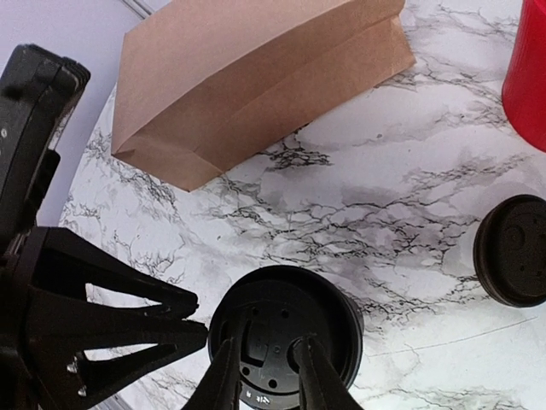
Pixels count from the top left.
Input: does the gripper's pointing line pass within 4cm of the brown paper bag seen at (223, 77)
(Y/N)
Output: N
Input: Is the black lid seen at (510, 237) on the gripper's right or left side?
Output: right
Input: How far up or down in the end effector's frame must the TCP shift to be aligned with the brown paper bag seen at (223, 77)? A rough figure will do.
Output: up 8cm
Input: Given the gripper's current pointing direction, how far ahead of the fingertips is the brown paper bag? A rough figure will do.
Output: approx. 19cm
